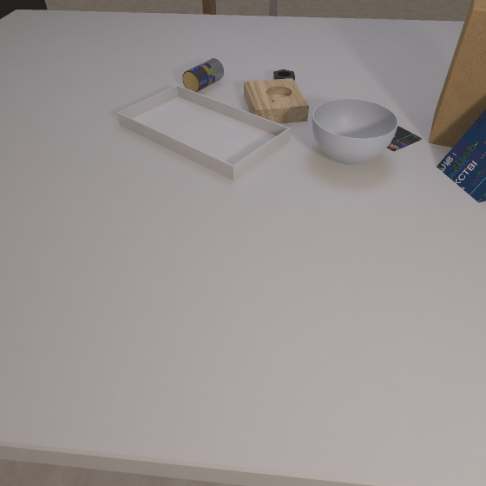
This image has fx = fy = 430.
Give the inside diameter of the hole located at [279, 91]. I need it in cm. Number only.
4
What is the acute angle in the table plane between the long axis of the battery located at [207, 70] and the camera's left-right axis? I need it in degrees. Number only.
54
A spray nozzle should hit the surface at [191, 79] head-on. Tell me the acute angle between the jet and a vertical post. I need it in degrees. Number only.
89
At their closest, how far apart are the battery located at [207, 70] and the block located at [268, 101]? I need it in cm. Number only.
6
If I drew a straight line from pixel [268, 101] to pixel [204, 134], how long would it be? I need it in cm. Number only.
10
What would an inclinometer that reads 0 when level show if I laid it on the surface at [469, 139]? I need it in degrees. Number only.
59
